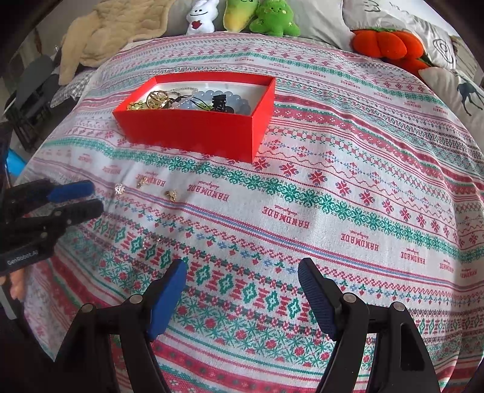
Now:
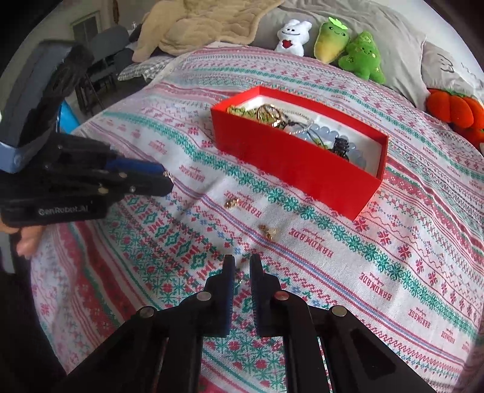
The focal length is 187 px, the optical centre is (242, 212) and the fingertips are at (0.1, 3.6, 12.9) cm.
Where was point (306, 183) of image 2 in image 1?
[200, 145]
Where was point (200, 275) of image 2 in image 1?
[124, 245]
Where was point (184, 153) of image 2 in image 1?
[104, 156]
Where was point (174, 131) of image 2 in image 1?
[95, 141]
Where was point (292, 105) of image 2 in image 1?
[186, 82]
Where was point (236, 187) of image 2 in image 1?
[144, 168]
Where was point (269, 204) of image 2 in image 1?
[170, 172]
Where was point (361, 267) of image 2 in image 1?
[263, 201]
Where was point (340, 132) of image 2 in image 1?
[226, 90]
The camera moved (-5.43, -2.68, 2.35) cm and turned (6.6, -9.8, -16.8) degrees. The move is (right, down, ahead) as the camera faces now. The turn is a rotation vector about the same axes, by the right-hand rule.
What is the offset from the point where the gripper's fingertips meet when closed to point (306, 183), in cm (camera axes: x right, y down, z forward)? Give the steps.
Same point in image 1: (200, 145)
Lens distortion: too large to triangulate
Depth ≈ 16.4 cm
Right of the camera ≈ 5.9 cm
Down from the camera ≈ -2.7 cm
Offset = (right, down, depth) - fingertips = (5.9, -2.7, 16.4) - (0.1, 3.6, 12.9) = (5.8, -6.3, 3.5) cm
Between the fingers? no
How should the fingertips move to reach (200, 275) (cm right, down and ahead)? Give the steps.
Same point in image 1: (124, 245)
Lens distortion: too large to triangulate
Depth ≈ 13.1 cm
Right of the camera ≈ -3.1 cm
Down from the camera ≈ 4.7 cm
Offset = (right, down, depth) - fingertips = (-3.1, 4.7, 13.1) - (0.1, 3.6, 12.9) = (-3.2, 1.1, 0.2) cm
Between the fingers? maybe
